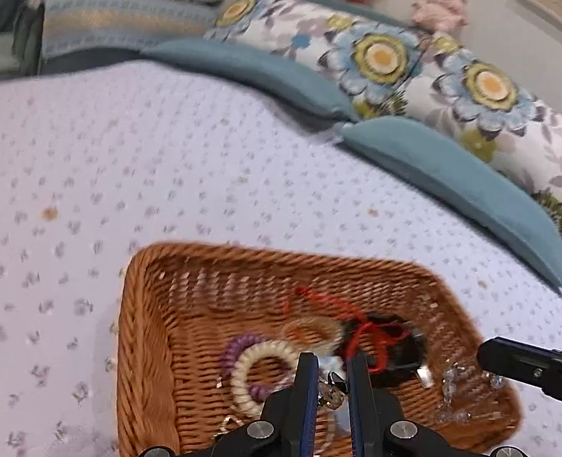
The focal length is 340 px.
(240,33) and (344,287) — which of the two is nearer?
(344,287)

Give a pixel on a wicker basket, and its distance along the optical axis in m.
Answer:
[150, 339], 0.189 m

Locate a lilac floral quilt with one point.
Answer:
(67, 173)

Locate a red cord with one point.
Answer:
(370, 339)

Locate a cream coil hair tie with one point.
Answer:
[255, 366]

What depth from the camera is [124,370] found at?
5.98 inches

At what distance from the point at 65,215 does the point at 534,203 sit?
36.05 inches

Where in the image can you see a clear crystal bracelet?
(453,394)

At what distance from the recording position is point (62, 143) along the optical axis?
0.420 meters

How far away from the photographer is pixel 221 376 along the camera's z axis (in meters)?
0.219

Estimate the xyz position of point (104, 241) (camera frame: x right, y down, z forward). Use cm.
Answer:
(-17.4, 0.7, 30.1)

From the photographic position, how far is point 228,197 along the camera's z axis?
0.436 metres

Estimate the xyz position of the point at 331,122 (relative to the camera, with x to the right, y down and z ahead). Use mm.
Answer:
(119, -266, 816)

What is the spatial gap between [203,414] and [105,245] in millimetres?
190

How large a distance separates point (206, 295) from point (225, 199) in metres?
0.194

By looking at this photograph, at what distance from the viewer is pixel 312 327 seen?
0.269m

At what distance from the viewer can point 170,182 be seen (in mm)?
420

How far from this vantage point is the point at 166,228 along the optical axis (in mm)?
346

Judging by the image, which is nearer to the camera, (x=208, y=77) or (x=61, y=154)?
(x=61, y=154)

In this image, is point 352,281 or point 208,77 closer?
point 352,281

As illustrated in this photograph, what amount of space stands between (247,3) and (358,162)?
2.674ft

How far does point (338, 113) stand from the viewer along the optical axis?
0.768 m
